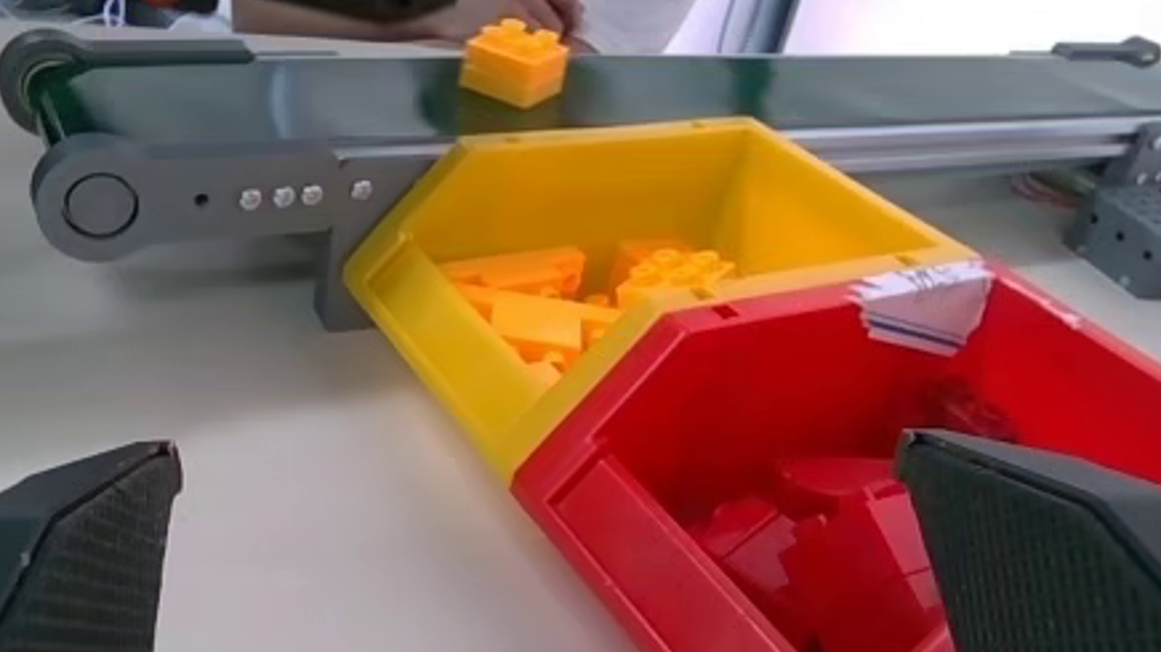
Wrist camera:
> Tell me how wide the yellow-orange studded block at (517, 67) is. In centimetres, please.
4.2 centimetres
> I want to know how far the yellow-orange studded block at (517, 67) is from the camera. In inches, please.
16.2 inches
